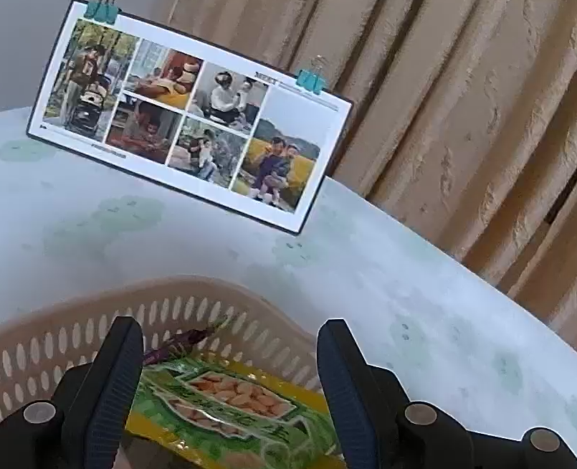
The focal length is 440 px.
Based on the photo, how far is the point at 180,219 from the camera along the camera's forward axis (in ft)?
1.23

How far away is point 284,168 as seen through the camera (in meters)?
0.42

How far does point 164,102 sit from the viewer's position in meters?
0.38

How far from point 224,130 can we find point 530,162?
0.68m

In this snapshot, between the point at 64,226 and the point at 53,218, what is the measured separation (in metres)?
0.01

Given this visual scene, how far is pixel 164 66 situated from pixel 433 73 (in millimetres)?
594

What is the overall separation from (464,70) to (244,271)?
0.64 metres

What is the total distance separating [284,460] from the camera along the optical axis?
134mm

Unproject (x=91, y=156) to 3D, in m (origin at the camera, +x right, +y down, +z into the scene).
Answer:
(-0.186, -0.074, 0.384)

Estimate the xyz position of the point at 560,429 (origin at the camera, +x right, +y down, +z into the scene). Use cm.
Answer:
(29.2, 20.4, 36.5)

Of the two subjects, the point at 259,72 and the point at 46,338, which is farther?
the point at 259,72

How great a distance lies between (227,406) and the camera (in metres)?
0.16

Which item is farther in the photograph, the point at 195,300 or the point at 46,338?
the point at 195,300

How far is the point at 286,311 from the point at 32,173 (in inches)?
9.51

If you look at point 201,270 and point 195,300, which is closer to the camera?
point 195,300

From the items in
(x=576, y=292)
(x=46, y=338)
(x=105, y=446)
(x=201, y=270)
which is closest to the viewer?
(x=105, y=446)

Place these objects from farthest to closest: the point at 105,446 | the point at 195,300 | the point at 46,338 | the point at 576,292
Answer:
the point at 576,292 > the point at 195,300 > the point at 46,338 > the point at 105,446

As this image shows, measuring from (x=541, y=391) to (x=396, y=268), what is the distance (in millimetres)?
224

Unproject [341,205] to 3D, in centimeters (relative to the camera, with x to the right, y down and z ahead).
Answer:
(6.2, -3.3, 50.9)

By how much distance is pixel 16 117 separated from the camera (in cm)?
37.8

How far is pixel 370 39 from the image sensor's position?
32.82 inches

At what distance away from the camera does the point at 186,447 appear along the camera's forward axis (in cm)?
12.9

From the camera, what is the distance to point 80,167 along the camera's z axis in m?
0.37
